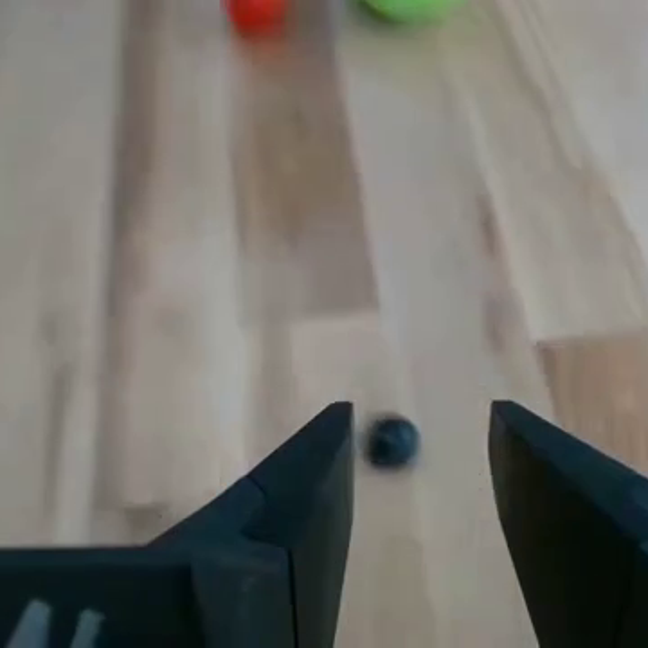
Q1. How far across, left or right, is the small dark berry from the jaws? (Unit: mm) No need to be exact.
A1. 6 left

Q2. Where is the small dark berry vertically relative to where my hand is pointing, in the wrist camera image? (Unit: mm) No need to be exact.
A2. 28 down

Q3. Along the approach direction, how far is the small dark berry past the fingertips? (Unit: mm) No need to be exact.
A3. 41

